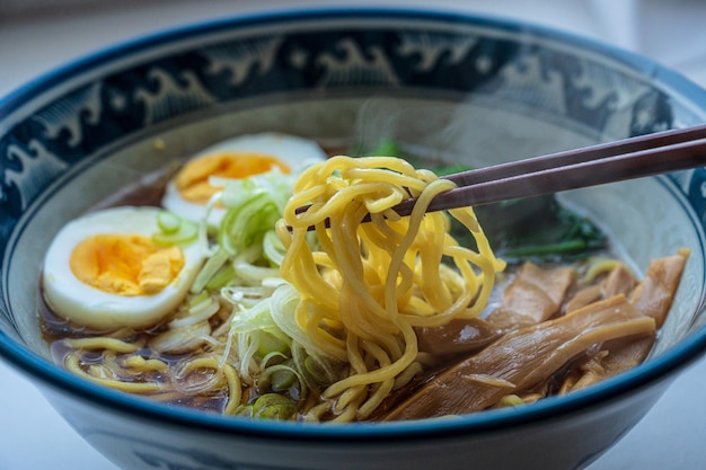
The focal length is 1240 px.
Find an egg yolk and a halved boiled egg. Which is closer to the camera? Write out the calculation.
Egg yolk: pixel (125, 264), depth ≈ 38.5 cm
Halved boiled egg: pixel (236, 167), depth ≈ 43.4 cm
Comparison: 38.5 < 43.4
Answer: egg yolk
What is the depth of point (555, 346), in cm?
34.3
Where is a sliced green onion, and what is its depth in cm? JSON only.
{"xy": [178, 233], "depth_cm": 39.5}
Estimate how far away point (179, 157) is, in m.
0.447
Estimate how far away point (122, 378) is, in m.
0.356
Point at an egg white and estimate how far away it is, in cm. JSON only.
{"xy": [248, 143], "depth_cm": 44.3}
